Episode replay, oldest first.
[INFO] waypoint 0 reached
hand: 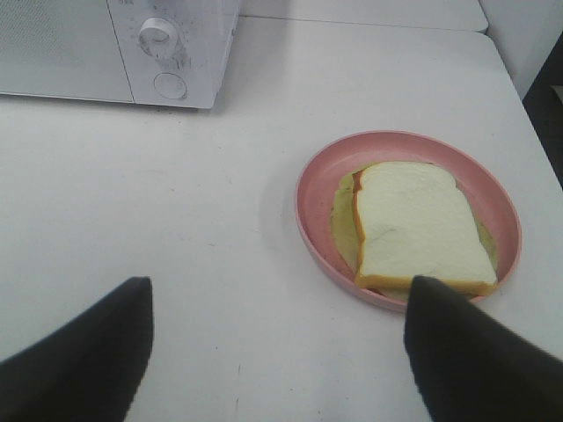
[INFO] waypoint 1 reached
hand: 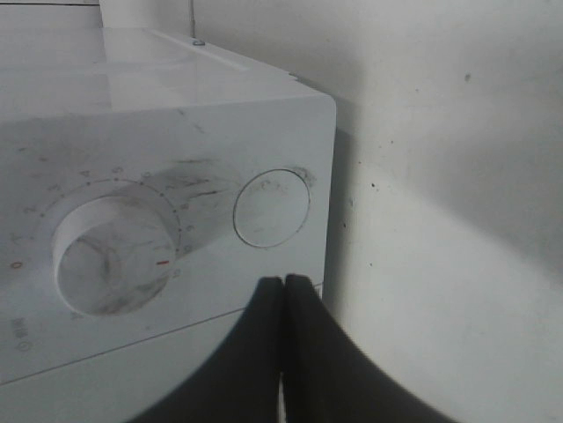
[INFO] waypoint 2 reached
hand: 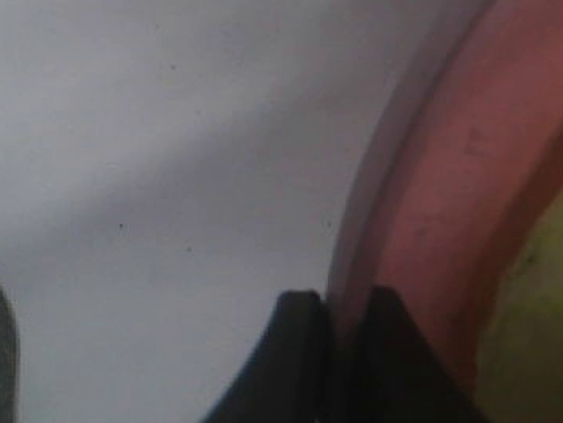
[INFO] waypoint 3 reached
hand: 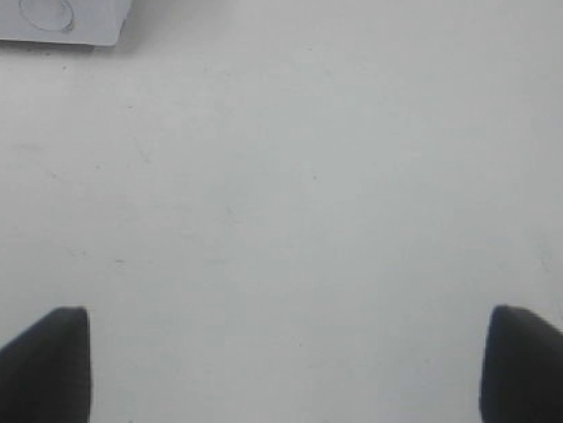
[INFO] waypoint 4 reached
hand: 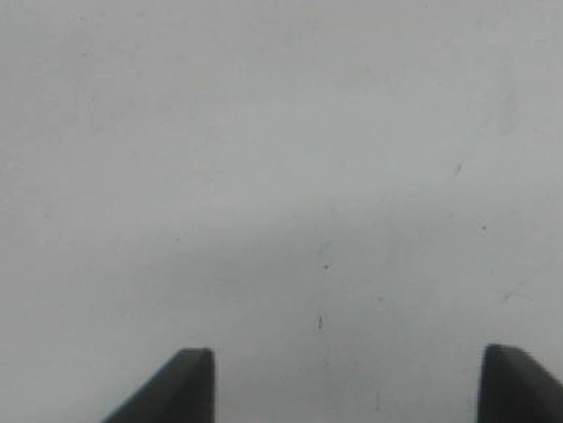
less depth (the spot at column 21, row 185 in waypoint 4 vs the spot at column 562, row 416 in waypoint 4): The spot at column 562, row 416 in waypoint 4.
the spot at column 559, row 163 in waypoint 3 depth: 19.1 inches.
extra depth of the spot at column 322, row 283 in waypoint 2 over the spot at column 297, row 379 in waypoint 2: 6.6 inches.
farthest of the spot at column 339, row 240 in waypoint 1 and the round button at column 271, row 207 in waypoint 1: The spot at column 339, row 240 in waypoint 1.
